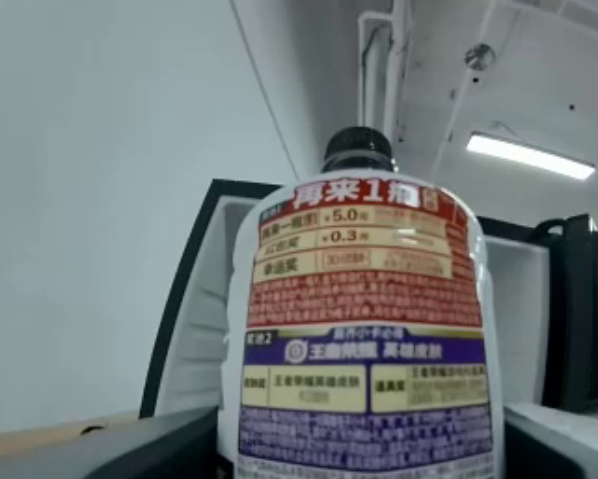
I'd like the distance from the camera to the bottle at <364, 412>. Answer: Approx. 5.3 centimeters
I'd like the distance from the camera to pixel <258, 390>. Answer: Approx. 6.8 centimeters
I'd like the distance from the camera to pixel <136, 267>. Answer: Approx. 86.9 centimeters
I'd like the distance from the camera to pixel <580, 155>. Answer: Approx. 197.5 centimeters
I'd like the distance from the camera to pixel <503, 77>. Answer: Approx. 181.7 centimeters
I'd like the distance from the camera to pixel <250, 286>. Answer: Approx. 8.6 centimeters
